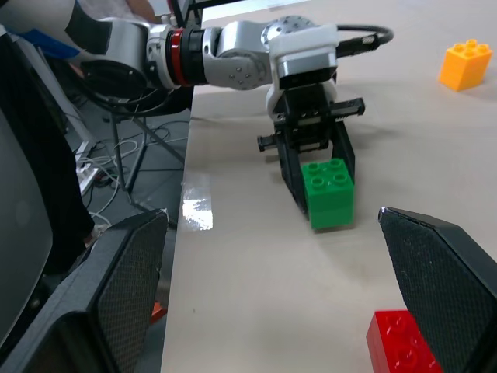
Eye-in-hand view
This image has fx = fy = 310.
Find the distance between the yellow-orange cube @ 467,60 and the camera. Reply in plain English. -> Depth: 31.5 centimetres.
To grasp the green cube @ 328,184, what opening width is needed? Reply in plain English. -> My estimate is 3.2 centimetres.
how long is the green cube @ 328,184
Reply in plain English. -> 4.9 centimetres or so.
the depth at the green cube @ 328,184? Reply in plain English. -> The depth is 21.7 centimetres.
